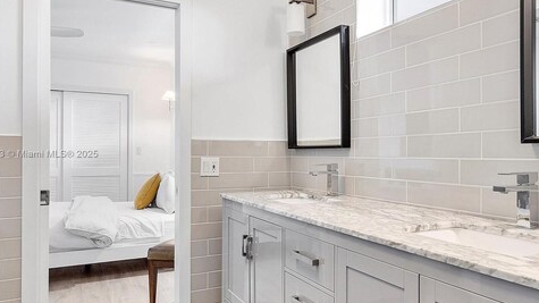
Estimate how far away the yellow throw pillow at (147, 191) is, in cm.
477.0
